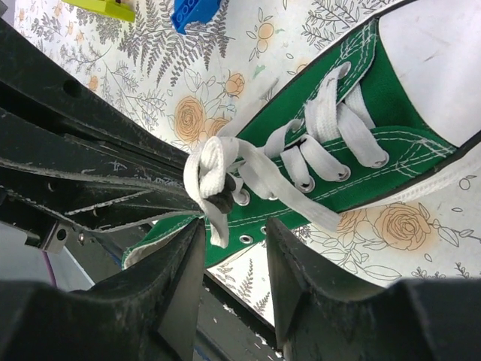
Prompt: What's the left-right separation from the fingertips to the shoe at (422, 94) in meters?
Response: right: 0.077

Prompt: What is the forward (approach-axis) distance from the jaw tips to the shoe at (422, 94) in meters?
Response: 0.032

